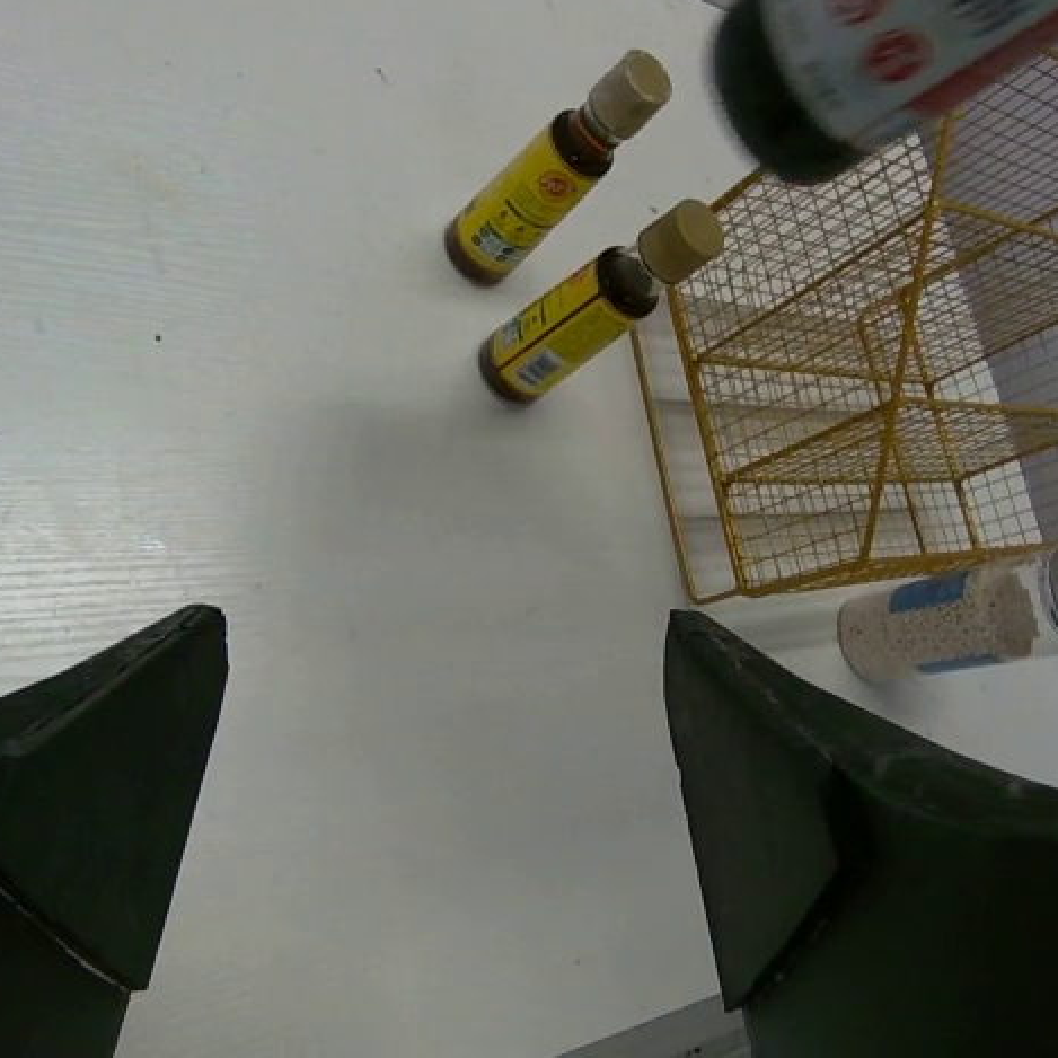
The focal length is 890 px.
the small yellow-labelled bottle at (571, 323) grip opening:
4 cm.
the small yellow-labelled bottle at (571, 323) camera distance:
43 cm.
3D dist the small yellow-labelled bottle at (571, 323) to the red-labelled bottle at (833, 64):
20 cm.
